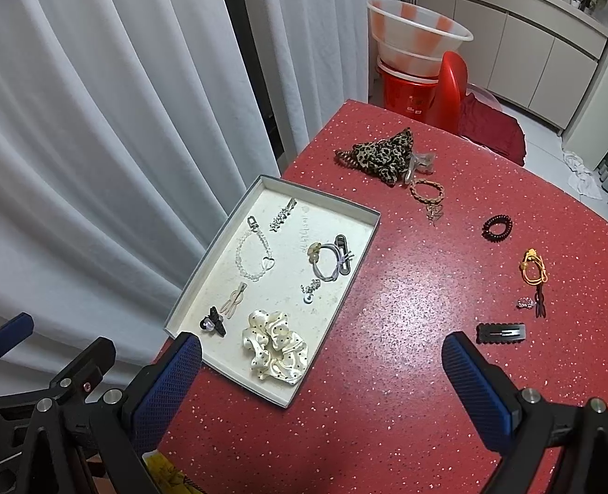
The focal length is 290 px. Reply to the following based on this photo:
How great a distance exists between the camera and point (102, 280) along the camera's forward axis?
492 mm

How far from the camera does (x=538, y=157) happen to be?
1121 mm

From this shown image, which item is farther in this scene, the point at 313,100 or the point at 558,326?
the point at 313,100

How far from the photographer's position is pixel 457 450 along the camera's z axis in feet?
0.856

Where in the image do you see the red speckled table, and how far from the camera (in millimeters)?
(398, 401), 309 millimeters

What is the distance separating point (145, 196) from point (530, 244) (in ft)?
2.163

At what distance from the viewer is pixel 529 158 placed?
3.690ft

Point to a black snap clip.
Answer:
(500, 333)

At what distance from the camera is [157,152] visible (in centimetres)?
42.8

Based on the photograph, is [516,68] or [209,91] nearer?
[209,91]

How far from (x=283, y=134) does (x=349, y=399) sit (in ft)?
2.389

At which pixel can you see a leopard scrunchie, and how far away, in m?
(384, 155), 0.452 m

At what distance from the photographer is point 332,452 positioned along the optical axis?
0.291 metres

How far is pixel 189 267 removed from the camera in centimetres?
65.0

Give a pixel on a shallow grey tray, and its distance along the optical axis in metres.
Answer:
(365, 234), 0.419 metres

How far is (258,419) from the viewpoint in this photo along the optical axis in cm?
32.3

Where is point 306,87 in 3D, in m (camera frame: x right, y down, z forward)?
(0.000, -0.445, 0.711)

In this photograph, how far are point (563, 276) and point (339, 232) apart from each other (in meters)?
0.400

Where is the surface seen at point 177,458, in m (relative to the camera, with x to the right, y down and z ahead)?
(-0.191, 0.305, 0.303)

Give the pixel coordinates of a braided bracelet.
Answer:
(428, 192)

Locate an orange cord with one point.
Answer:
(533, 267)

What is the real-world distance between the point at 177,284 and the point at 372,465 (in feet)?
1.967

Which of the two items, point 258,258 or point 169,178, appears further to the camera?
point 169,178
